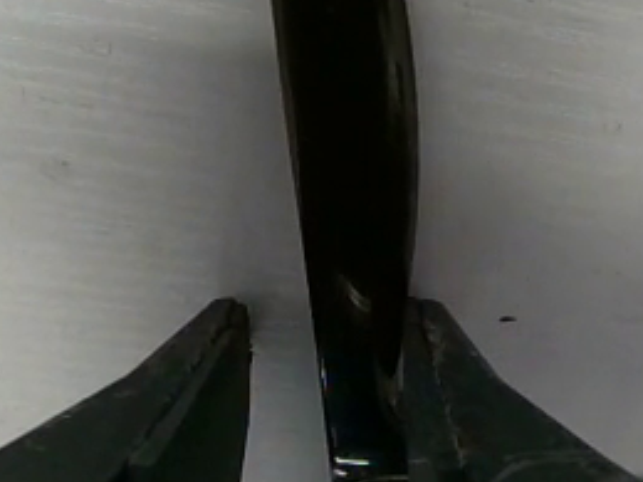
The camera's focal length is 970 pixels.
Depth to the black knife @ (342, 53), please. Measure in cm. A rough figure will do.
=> Looks like 12 cm.
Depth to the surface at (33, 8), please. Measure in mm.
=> Approximately 125 mm.
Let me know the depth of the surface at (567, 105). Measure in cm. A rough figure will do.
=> About 13 cm from the camera.
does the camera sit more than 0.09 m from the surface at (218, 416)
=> Yes
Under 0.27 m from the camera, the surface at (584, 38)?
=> Yes
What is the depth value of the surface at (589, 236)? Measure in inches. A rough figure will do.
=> 6 in from the camera.
